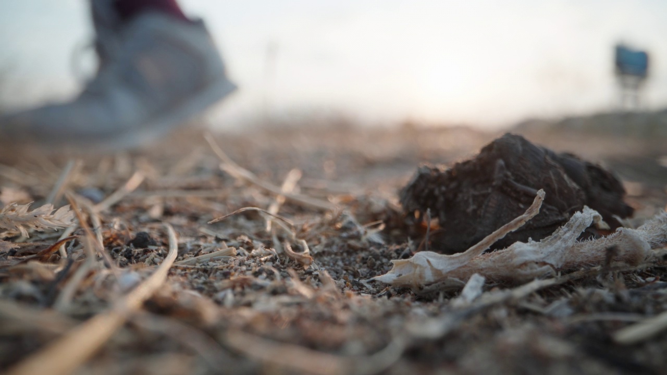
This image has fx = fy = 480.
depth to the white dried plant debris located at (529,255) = 120 mm
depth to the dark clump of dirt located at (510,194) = 149 mm
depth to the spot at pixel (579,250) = 126 mm
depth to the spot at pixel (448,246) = 153 mm
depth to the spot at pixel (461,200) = 157 mm
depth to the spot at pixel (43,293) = 100 mm
